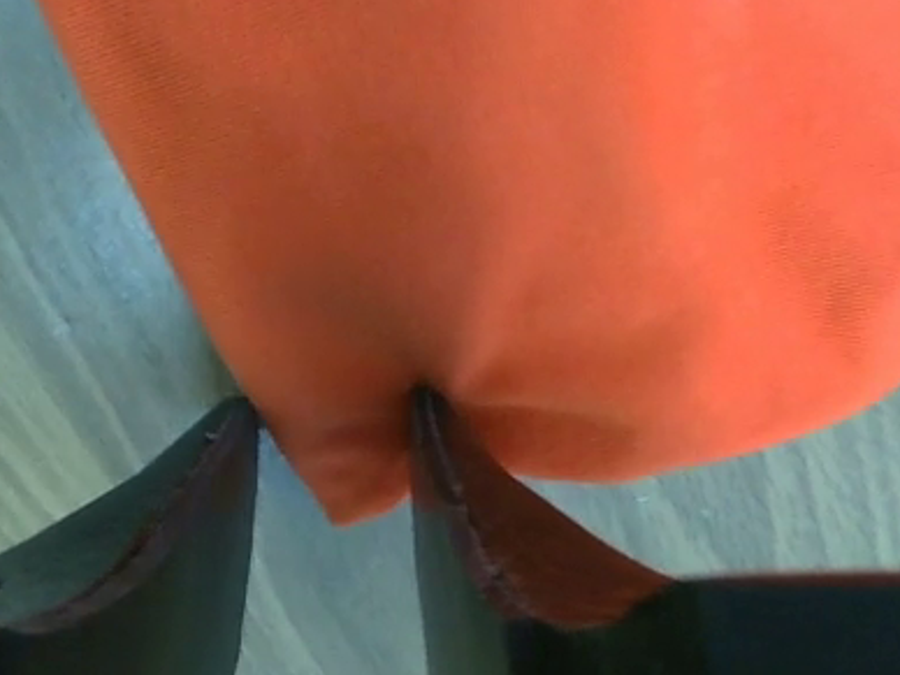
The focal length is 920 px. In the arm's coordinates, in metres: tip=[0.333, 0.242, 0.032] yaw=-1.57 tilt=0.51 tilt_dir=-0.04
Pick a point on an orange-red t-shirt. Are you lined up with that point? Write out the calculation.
Orange-red t-shirt: pixel (546, 84)
Where the gripper would land: (332, 414)
Gap right in the picture ≈ 0.031 m
Gap up in the picture ≈ 0.053 m
Picture right, in the arm's axes = (cos(yaw), sin(yaw)) = (cos(-1.57), sin(-1.57)) = (0.001, -1.000)
Picture up, in the arm's axes = (-sin(yaw), cos(yaw)) = (1.000, 0.001)
Move = gap right × picture right + gap up × picture up = 0.031 × (0.001, -1.000) + 0.053 × (1.000, 0.001) = (0.053, -0.031) m
Goal = tip + move = (0.333, 0.242) + (0.053, -0.031) = (0.386, 0.211) m
Distance to move = √(0.053² + (-0.031)²) = 0.061 m
Lined up (within 0.02 m)? 0.061 ≥ 0.02, so no
